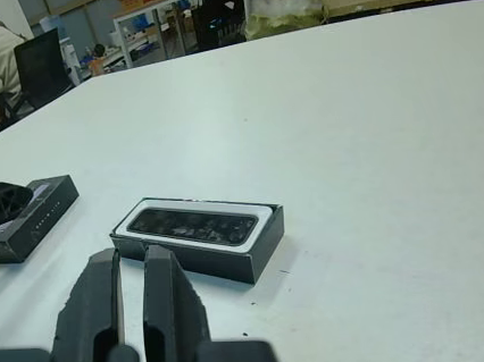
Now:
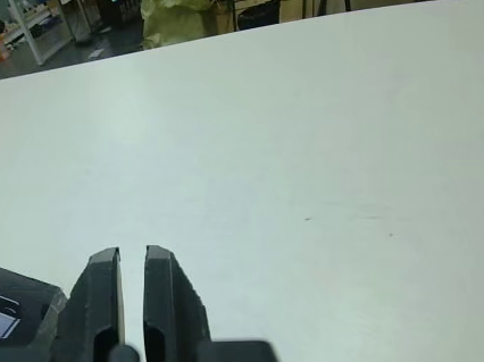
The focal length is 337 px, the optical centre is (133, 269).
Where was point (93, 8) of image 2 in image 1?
[191, 35]
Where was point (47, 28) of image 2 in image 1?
[142, 54]
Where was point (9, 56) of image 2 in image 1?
hidden
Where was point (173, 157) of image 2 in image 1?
[352, 99]
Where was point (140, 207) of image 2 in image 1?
[322, 138]
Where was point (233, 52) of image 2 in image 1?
[397, 24]
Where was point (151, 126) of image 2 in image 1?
[314, 81]
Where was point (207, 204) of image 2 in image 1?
[415, 131]
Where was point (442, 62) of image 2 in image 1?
out of view
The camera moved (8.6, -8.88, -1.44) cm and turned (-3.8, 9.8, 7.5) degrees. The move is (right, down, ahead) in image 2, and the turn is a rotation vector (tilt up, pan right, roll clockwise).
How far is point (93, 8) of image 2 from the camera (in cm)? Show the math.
Match in image 1: (191, 35)
Lens distortion: small
Without the rotation = (191, 35) rotated by (3.8, -9.8, -7.5) degrees = (101, 0)
Shift in x = 101 - 93 = 8 px, too small to triangulate
Depth ≈ 376.1 cm
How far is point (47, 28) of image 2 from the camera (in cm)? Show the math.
Match in image 1: (142, 54)
Lens distortion: small
Without the rotation = (142, 54) rotated by (3.8, -9.8, -7.5) degrees = (51, 21)
Shift in y = 21 - 28 = -7 px, too small to triangulate
Depth ≈ 406.5 cm
